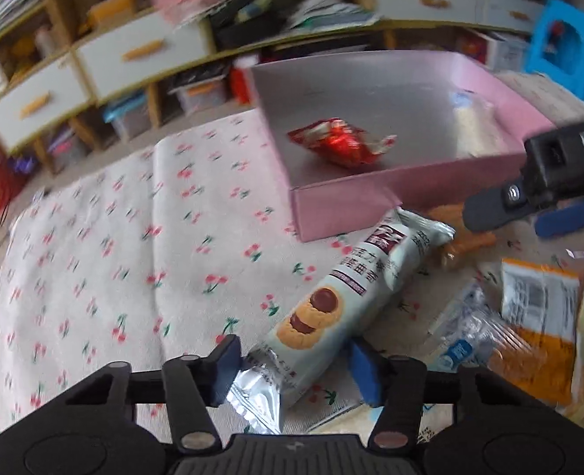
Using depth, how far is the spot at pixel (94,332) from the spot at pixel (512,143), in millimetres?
roughly 387 mm
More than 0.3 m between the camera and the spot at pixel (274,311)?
no
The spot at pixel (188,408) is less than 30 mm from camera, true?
no
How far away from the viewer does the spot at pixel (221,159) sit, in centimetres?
That's 27.2 cm.
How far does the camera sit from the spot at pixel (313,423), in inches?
I'd estimate 5.3 in.
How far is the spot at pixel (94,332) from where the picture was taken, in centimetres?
The spot at pixel (94,332) sits about 18.1 cm away.
